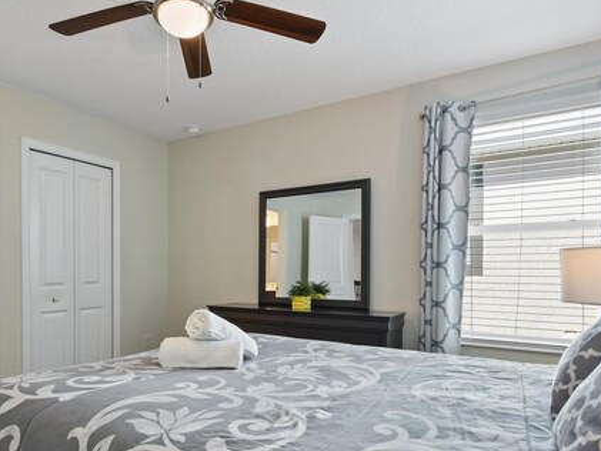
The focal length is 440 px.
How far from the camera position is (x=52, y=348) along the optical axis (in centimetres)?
333

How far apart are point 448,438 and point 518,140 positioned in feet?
8.55

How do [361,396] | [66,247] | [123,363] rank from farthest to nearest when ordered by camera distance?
[66,247]
[123,363]
[361,396]

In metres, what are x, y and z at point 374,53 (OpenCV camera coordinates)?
(0.45, -1.08, 2.95)

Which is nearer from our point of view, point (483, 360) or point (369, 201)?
point (483, 360)

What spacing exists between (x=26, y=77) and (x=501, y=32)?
3.11 metres

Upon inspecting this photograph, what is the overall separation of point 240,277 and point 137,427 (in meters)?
3.09

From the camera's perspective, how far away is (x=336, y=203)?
145 inches

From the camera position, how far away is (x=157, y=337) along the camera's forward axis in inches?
172

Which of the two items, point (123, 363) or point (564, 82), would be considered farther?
point (564, 82)

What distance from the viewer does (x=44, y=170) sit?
3382 millimetres

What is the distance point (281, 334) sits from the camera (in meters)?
3.34

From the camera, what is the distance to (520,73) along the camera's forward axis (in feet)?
10.3

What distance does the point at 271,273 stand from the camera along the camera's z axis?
3.87m

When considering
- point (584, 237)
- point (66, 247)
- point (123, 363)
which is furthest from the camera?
point (66, 247)

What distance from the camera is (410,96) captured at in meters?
3.45

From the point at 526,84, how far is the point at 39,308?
3844 mm

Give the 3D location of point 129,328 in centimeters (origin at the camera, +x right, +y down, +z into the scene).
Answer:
(-166, 100, 405)

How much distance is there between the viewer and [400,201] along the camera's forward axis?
344 cm

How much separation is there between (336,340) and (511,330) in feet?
3.80

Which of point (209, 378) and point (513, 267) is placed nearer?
point (209, 378)

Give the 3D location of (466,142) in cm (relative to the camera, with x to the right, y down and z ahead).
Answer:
(110, -55, 317)

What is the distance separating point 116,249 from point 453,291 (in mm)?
2890
